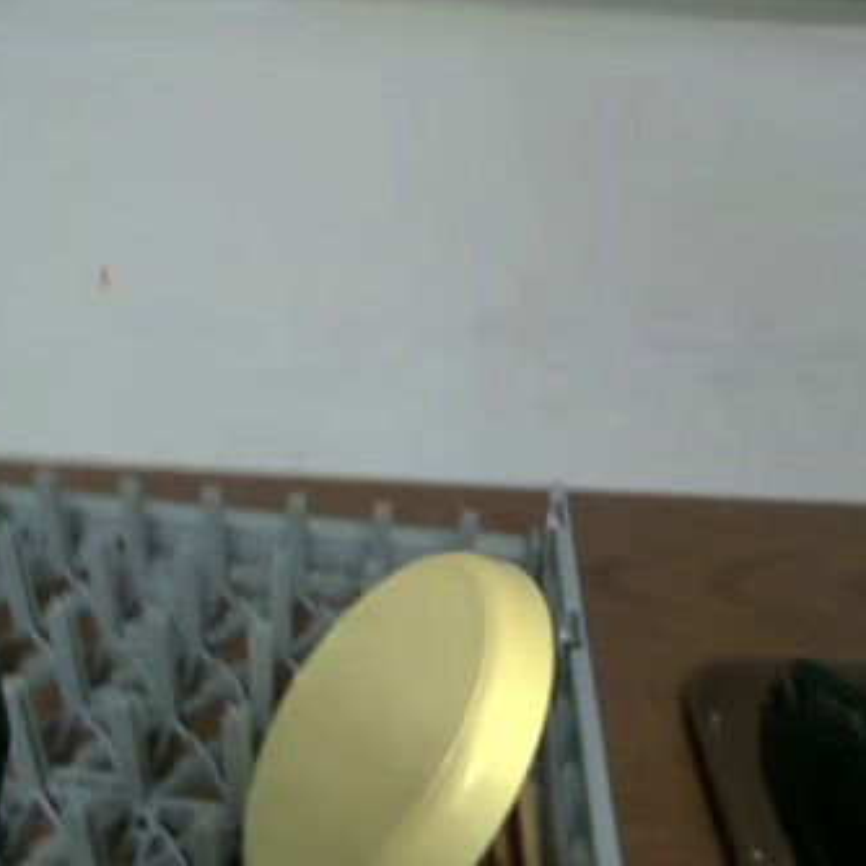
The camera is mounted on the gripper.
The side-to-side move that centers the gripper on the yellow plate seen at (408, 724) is 0.8 centimetres to the right.
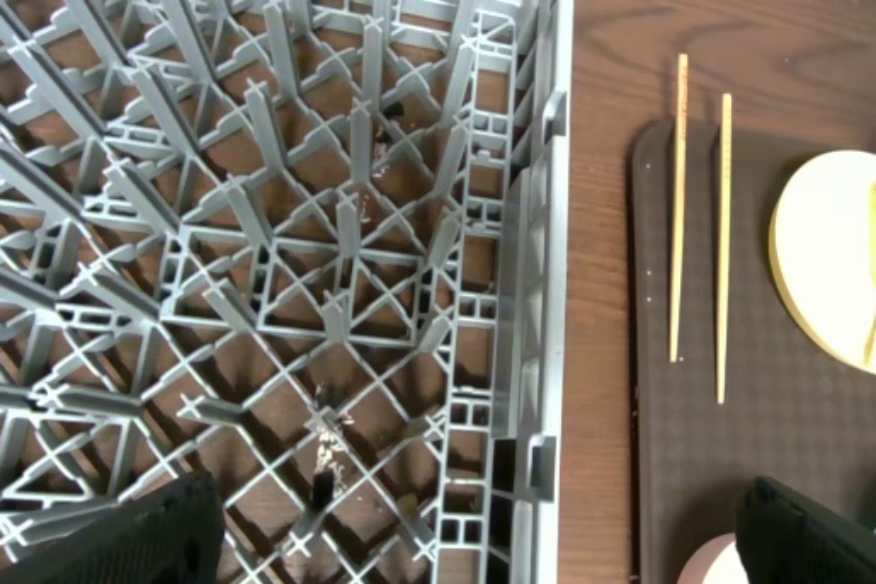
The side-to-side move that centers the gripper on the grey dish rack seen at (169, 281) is 18.2 centimetres to the left.
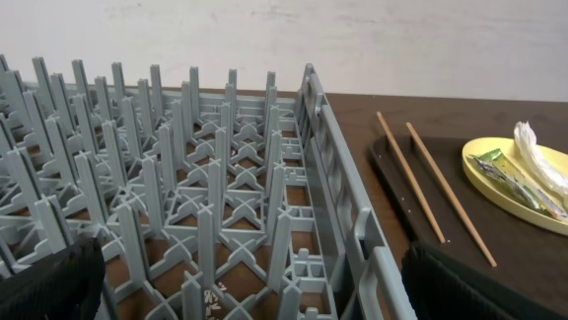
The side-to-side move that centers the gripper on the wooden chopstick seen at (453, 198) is 22.8 centimetres to the right.
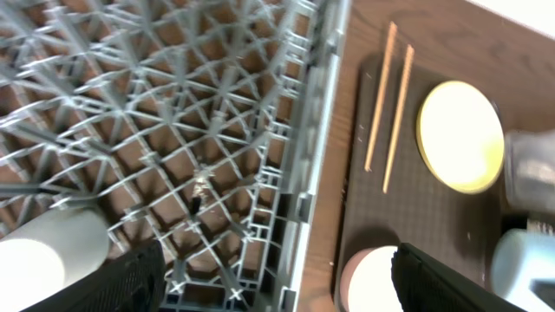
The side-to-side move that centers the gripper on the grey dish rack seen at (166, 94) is 13.6 centimetres to the left.
